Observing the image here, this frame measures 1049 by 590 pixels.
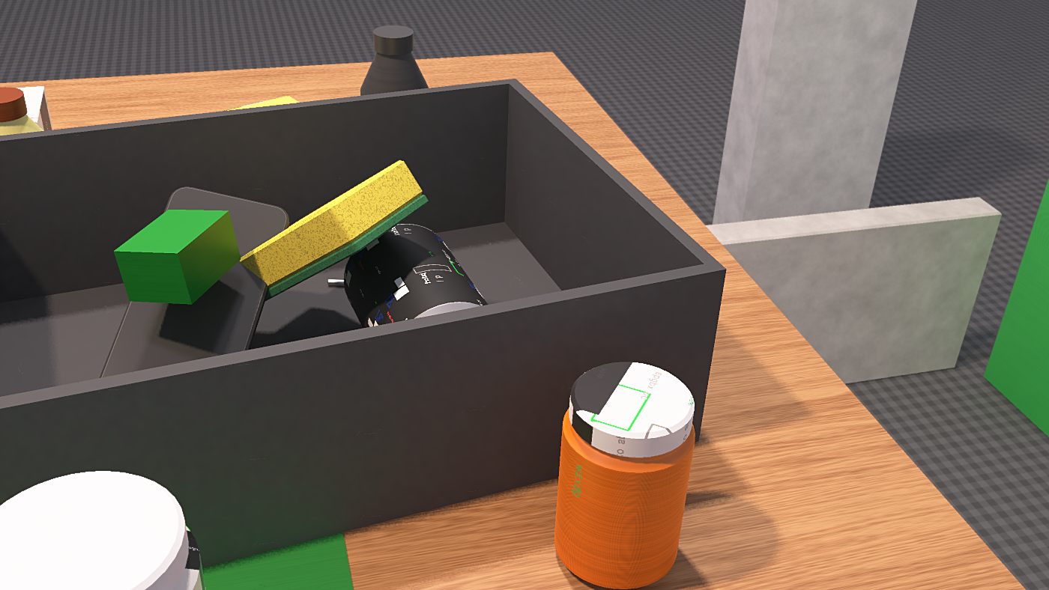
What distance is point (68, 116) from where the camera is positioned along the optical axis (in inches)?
40.02

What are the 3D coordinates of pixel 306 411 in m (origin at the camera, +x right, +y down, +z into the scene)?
(-0.105, 0.056, 0.516)

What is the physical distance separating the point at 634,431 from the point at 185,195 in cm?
35.1

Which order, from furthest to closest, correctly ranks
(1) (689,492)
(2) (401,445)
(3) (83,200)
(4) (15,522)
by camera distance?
(3) (83,200) > (1) (689,492) > (2) (401,445) > (4) (15,522)

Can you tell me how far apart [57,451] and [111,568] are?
0.127m

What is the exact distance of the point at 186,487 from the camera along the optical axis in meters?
0.512

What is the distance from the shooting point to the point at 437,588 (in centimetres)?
53.6

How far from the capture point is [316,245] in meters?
0.621

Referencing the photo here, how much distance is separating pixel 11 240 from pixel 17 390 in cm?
11.8

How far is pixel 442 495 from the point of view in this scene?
1.904 ft

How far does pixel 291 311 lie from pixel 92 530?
0.364 meters

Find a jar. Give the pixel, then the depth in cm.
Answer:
(623, 474), 49.4 cm

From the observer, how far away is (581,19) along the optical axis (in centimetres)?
418.2

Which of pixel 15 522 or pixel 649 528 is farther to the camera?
pixel 649 528

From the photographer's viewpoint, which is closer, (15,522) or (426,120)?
(15,522)

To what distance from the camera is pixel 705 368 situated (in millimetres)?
611

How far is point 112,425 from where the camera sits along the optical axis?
479 mm

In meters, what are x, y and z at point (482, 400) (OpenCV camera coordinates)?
(-0.022, 0.055, 0.557)

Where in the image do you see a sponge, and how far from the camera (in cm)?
(336, 229), 60.6 cm
